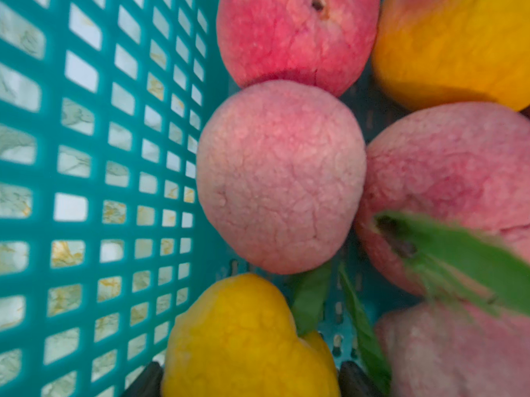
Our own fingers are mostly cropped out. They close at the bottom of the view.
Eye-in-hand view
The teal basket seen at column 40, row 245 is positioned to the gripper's left.
